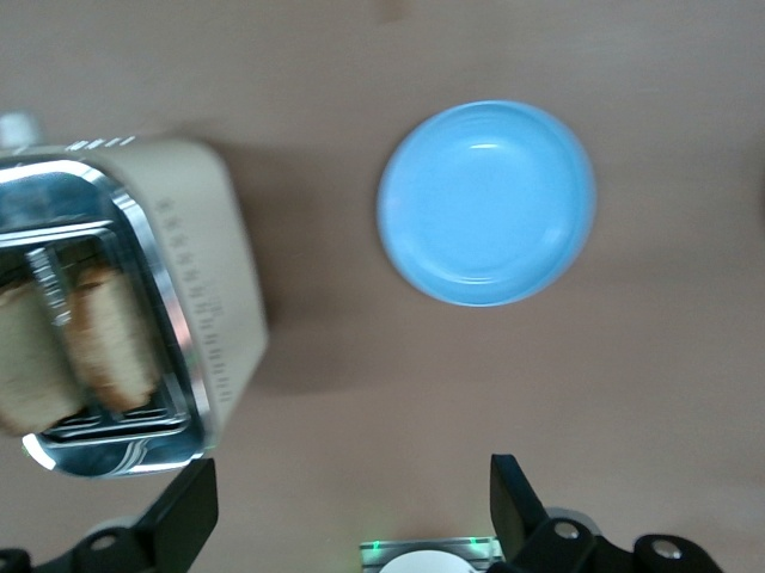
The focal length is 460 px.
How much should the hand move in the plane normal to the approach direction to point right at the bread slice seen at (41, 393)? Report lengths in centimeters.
left by 23.3 centimeters, then down by 2.4 centimeters
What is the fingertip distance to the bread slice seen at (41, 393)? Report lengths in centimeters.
28.2 centimeters
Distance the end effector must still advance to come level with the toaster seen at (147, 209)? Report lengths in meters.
0.148 meters
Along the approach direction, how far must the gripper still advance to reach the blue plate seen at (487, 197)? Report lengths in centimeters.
30.5 centimeters
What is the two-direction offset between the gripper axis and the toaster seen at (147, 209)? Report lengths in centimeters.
left by 14.7 centimeters, then up by 10.4 centimeters
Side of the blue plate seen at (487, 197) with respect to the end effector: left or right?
right
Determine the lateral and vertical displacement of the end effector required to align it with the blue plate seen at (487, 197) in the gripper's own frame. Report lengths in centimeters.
right by 10.9 centimeters, then up by 12.9 centimeters
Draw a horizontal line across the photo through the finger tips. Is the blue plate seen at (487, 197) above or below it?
above
